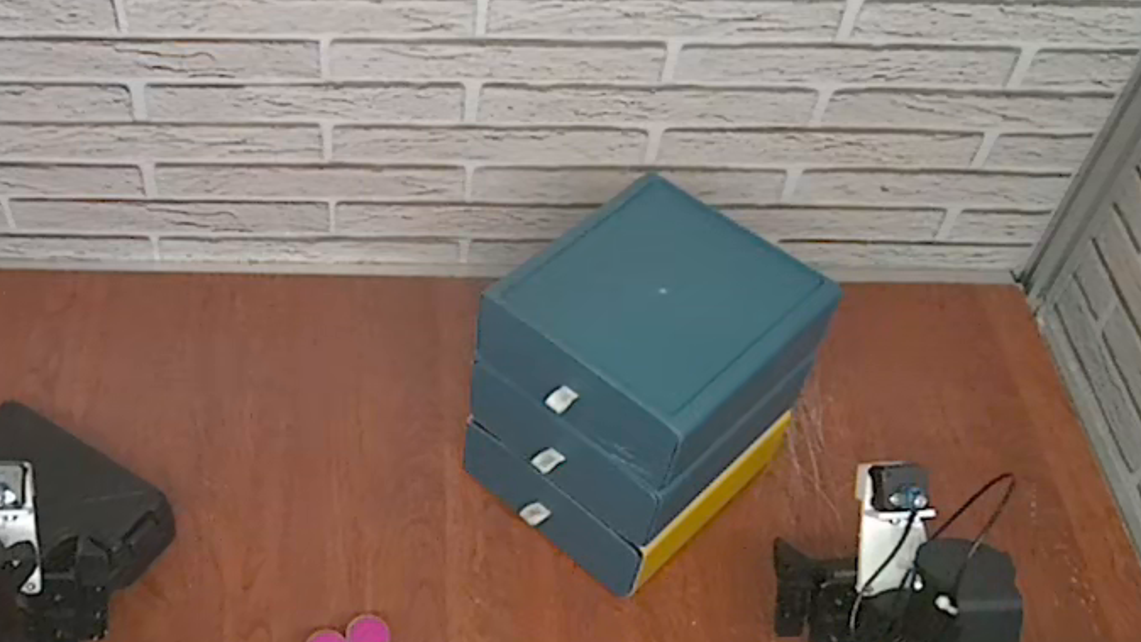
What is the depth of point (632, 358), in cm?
86.6
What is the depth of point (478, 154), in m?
1.162
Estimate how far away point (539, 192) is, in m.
1.198
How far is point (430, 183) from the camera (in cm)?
119.3
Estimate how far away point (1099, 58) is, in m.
1.072
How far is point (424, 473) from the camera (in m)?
1.087
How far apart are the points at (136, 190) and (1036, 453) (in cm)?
86.9
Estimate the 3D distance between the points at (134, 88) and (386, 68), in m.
0.230
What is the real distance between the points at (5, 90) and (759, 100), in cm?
68.3
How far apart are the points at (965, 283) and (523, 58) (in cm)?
52.2
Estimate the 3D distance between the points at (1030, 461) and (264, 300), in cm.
72.4
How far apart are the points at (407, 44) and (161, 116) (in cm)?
23.9
